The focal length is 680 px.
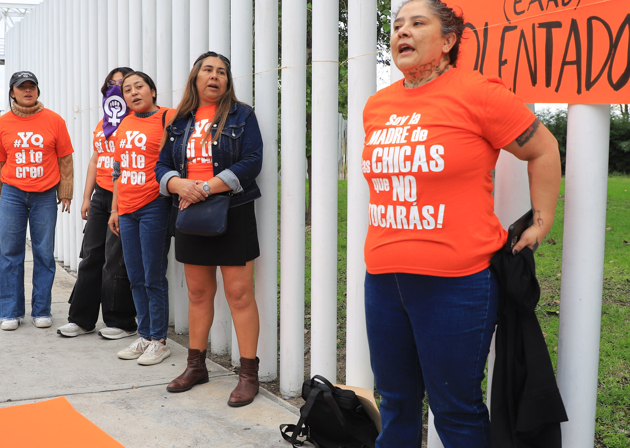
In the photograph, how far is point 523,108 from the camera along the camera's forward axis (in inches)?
87.9

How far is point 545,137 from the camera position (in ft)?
7.40

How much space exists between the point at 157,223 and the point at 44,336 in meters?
1.46

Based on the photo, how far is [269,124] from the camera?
13.9 ft

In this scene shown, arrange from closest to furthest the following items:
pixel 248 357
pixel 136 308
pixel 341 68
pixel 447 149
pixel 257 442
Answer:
pixel 447 149 → pixel 257 442 → pixel 248 357 → pixel 136 308 → pixel 341 68

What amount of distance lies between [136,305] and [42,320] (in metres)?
1.11

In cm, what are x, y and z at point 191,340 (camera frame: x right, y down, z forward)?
(-76, 72, 419)

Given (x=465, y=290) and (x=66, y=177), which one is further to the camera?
(x=66, y=177)

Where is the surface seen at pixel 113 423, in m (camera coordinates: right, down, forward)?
(-1.04, 1.03, 3.52)

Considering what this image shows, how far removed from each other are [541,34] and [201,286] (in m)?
2.46

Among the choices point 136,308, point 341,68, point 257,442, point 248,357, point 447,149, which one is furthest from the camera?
point 341,68

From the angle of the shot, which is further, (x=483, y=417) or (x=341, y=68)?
(x=341, y=68)

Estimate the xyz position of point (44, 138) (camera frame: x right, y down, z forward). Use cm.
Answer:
(-218, -69, 545)

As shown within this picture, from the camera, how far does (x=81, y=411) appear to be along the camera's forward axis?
145 inches

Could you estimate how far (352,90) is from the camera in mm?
3445

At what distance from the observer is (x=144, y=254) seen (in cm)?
473

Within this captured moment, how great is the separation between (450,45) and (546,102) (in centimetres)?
43

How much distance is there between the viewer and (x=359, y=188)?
11.4ft

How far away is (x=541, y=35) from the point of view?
252 centimetres

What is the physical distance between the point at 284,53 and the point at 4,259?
2.99 metres

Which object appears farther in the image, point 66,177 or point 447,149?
point 66,177

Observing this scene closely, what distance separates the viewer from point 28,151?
5.37 metres

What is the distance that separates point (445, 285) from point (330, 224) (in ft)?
5.10
